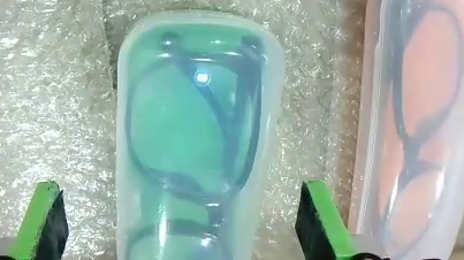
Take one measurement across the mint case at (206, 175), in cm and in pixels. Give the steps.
Actual size ~ 5.9 cm
Opposite edges: (116, 173), (261, 177)
Size in pixels = sqrt((261 - 116)**2 + (177 - 173)**2) = 145 px
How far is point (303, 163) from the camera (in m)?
0.19
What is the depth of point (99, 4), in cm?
15.1
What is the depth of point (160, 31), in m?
0.14
